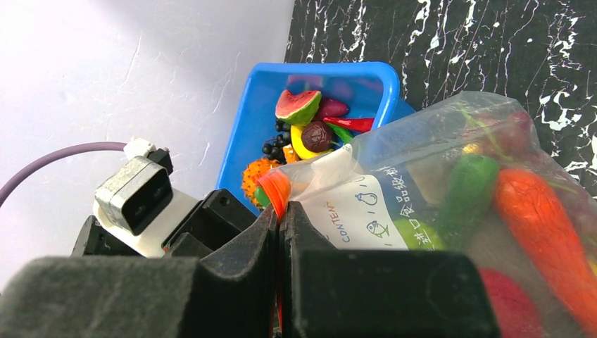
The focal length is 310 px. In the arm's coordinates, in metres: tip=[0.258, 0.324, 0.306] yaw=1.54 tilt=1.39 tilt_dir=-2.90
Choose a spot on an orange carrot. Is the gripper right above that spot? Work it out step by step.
Orange carrot: at (542, 225)
Spot straight below the gripper: (334, 215)
Gap right in the image: about 0.045 m
Gap up in the image: about 0.005 m (as if seen from straight overhead; perspective puts the point's pixel below the landing spot)
Image right, in the arm's axes = (cos(yaw), sin(yaw)) = (cos(1.54), sin(1.54)) = (0.031, 1.000)
Image up, in the arm's axes = (-sin(yaw), cos(yaw)) = (-1.000, 0.031)
Move = gap right * image right + gap up * image up = 0.045 * (0.031, 1.000) + 0.005 * (-1.000, 0.031) = (-0.004, 0.045) m
Goal = tip + move = (0.258, 0.324) + (-0.004, 0.045) = (0.254, 0.369) m
Distance to move = sqrt((-0.004)^2 + 0.045^2) = 0.045 m
Lined up (within 0.02 m)? 0.045 >= 0.02, so no
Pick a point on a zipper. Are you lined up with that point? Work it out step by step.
Zipper: at (277, 191)
Spot straight below the gripper: (334, 215)
Gap right in the image: about 0.008 m (as if seen from straight overhead; perspective puts the point's pixel left of the landing spot)
Gap up in the image: about 0.004 m
Image right, in the arm's axes = (cos(yaw), sin(yaw)) = (cos(1.54), sin(1.54)) = (0.031, 1.000)
Image up, in the arm's axes = (-sin(yaw), cos(yaw)) = (-1.000, 0.031)
Move = gap right * image right + gap up * image up = 0.008 * (0.031, 1.000) + 0.004 * (-1.000, 0.031) = (-0.004, 0.008) m
Goal = tip + move = (0.258, 0.324) + (-0.004, 0.008) = (0.254, 0.332) m
Distance to move = sqrt((-0.004)^2 + 0.008^2) = 0.009 m
Lined up (within 0.02 m)? 0.009 < 0.02, so yes
